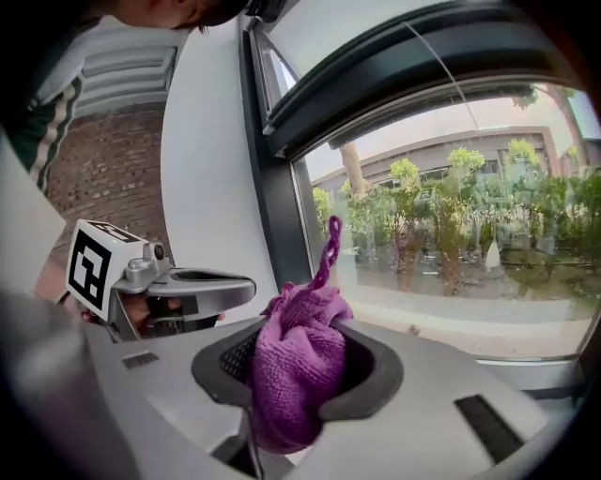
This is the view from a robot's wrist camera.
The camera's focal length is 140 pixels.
Query: What's the 3D distance point (318, 243) to point (383, 182)? [centimeters]
Result: Roughly 26.0 centimeters.
Query: So is point (292, 227) further from the camera than 100 centimeters, would you say? Write 1 for yes and 0 for no.
Result: 0
Query: What is the distance between the camera and point (405, 137)? [centimeters]
Result: Roughly 20.6 centimeters.
Query: Need depth of point (383, 182) from the camera. [centimeters]
Result: Roughly 27.1 centimeters.
Query: Estimate the distance between the camera and point (313, 193). [centimeters]
Result: Roughly 41.9 centimeters.
Query: Find the depth of point (240, 295). [centimeters]
Result: Roughly 13.8 centimeters.
Query: Distance, point (403, 322) to point (292, 227)? [centimeters]
Result: Roughly 42.0 centimeters.
Query: Please tell me the depth of point (318, 243) as seen from the camera. [centimeters]
Result: Roughly 45.7 centimeters.
